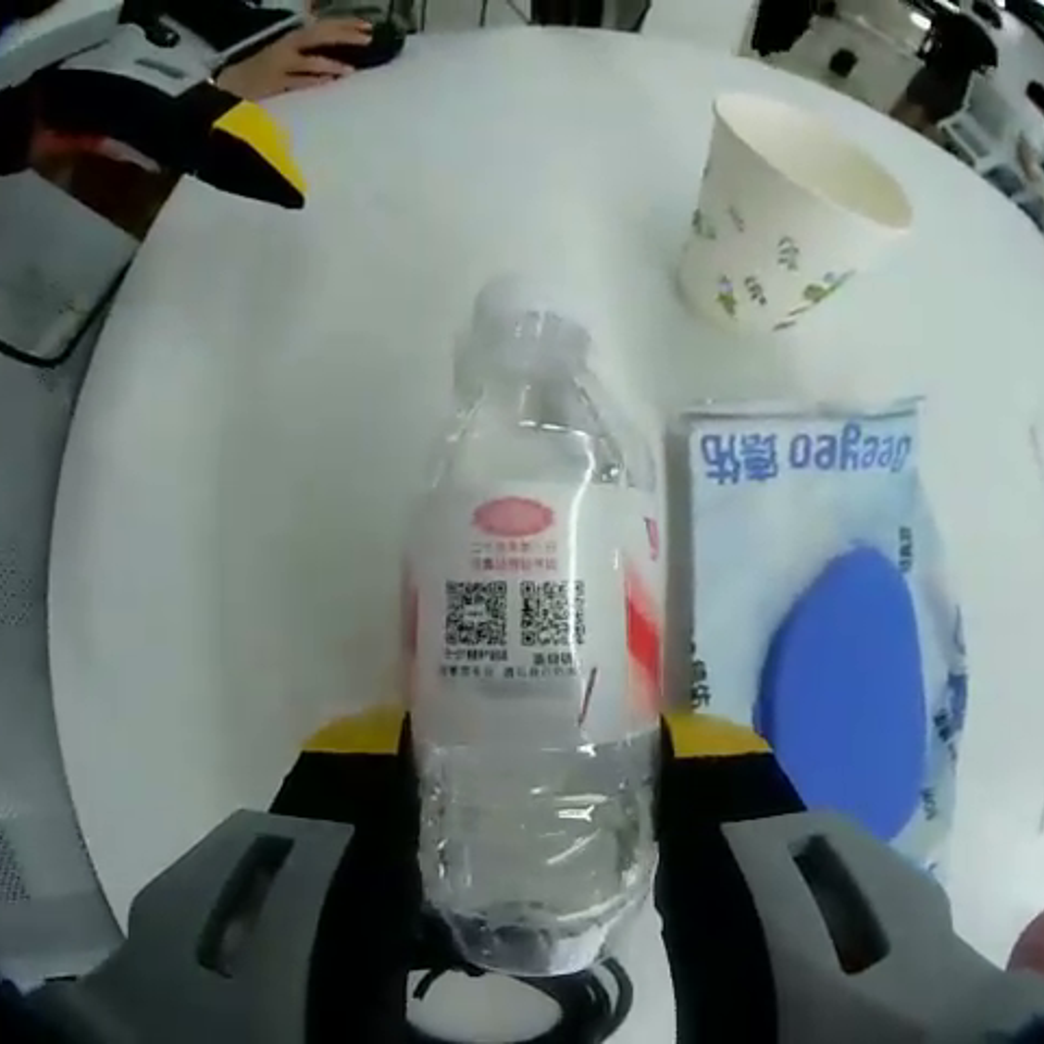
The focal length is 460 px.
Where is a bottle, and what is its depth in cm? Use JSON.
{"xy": [536, 625], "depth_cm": 7.8}
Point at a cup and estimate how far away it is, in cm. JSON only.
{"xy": [797, 212], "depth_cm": 9.0}
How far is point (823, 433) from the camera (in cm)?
13.0
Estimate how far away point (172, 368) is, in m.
0.149
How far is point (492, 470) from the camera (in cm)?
8.9
